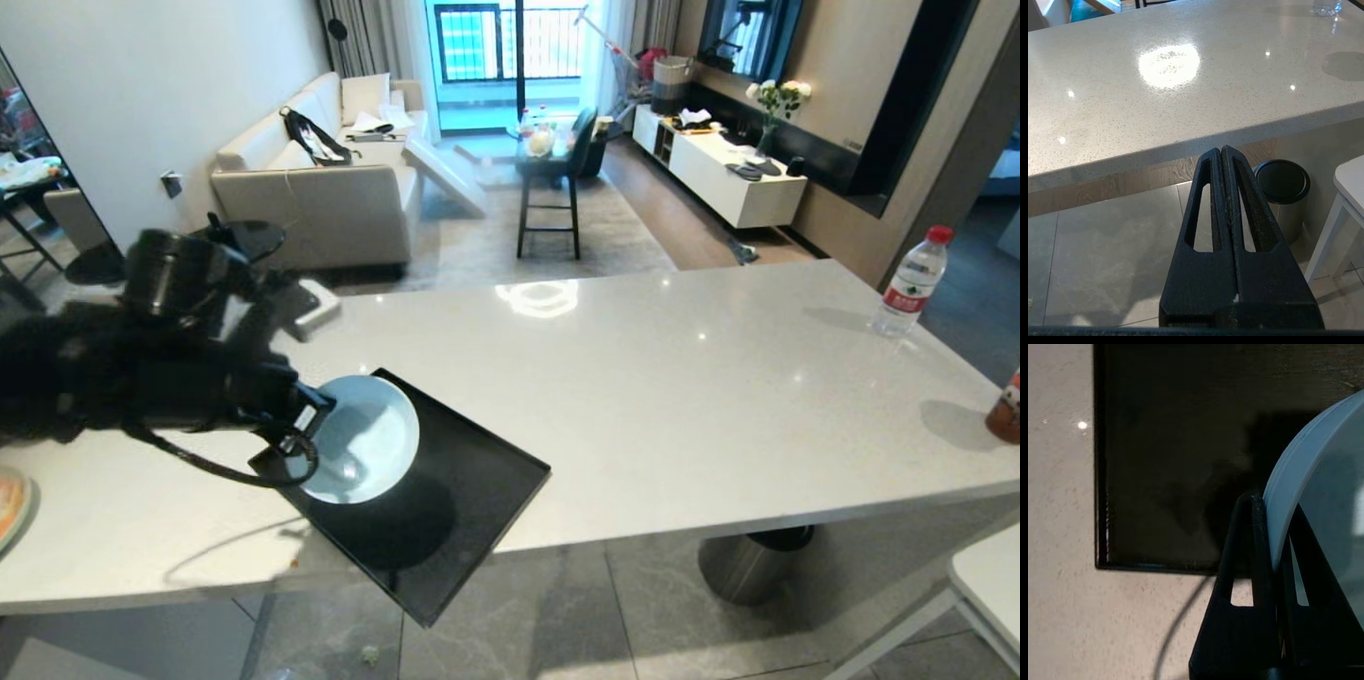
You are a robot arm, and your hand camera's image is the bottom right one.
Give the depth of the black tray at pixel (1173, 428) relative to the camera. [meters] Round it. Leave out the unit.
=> 0.34
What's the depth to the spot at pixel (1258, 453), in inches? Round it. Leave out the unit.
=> 12
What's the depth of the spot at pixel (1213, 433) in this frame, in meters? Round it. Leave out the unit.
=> 0.33
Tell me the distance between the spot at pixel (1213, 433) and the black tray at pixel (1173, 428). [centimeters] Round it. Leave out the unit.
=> 4
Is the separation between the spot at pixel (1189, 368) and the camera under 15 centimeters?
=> no
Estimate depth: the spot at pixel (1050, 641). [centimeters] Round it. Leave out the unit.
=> 39
